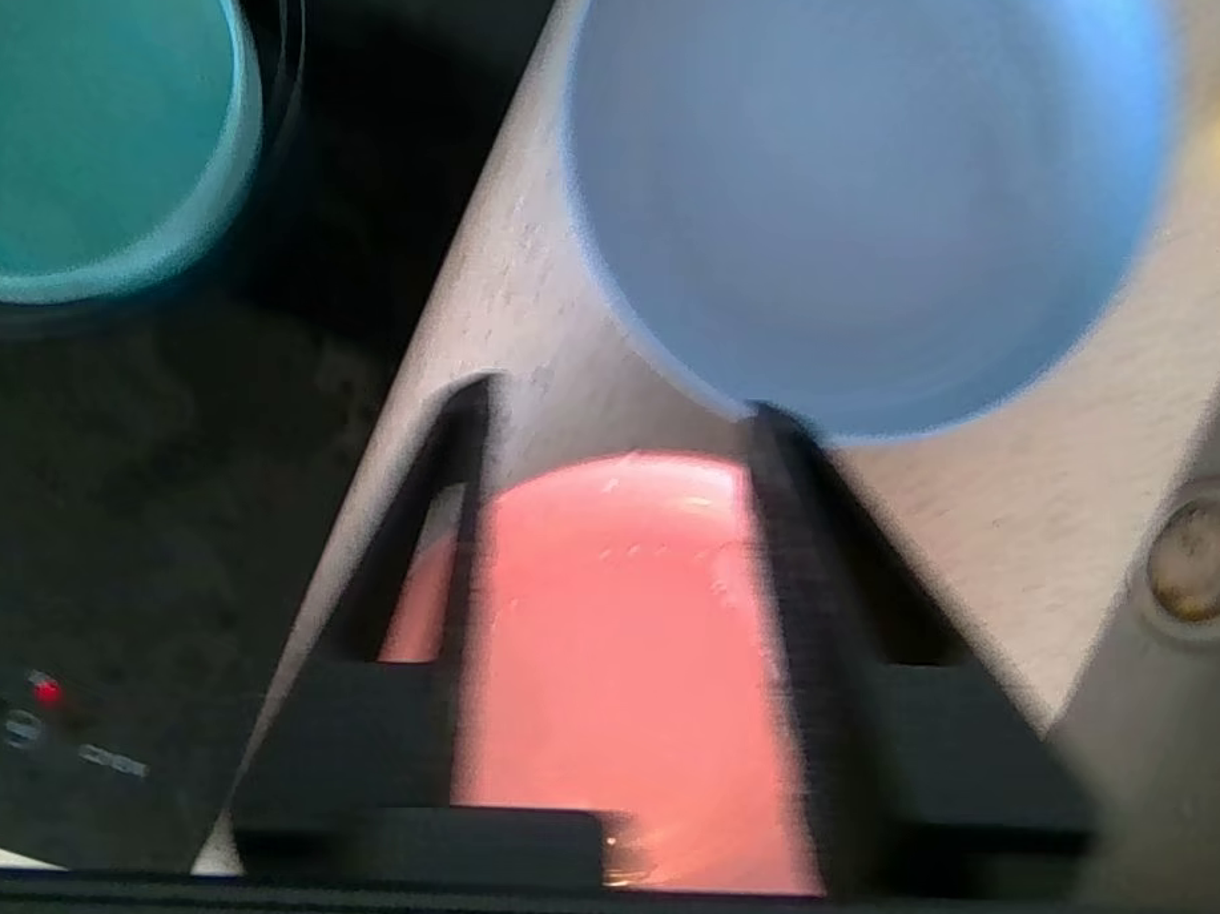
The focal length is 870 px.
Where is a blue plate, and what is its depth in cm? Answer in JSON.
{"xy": [869, 182], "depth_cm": 29.3}
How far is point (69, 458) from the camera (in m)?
0.274
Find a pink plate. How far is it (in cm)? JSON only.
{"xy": [616, 647], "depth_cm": 30.9}
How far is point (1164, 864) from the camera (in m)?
0.613
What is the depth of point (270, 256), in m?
0.273
